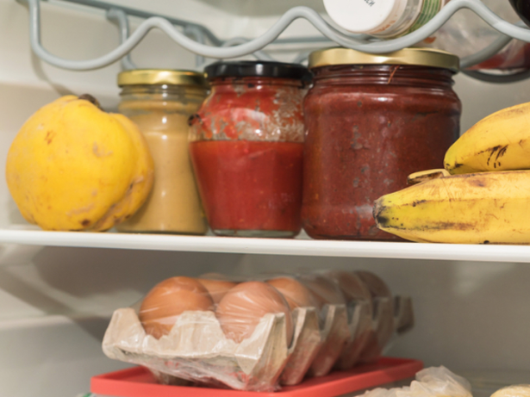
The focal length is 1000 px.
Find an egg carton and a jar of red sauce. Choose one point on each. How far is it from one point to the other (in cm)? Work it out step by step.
Egg carton: pixel (263, 344), depth ≈ 55.3 cm
Jar of red sauce: pixel (372, 133), depth ≈ 56.2 cm
Gap in the image plane ≈ 13.2 cm
Depth gap = 56.2 - 55.3 = 0.9 cm
Distance = √(gap in the image plane² + depth gap²) = √(13.2² + 0.9²) = 13.2 cm
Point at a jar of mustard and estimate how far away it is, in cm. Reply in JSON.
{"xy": [166, 146], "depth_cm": 65.3}
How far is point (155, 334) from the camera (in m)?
0.59
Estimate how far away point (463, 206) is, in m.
0.49
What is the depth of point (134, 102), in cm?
65.6
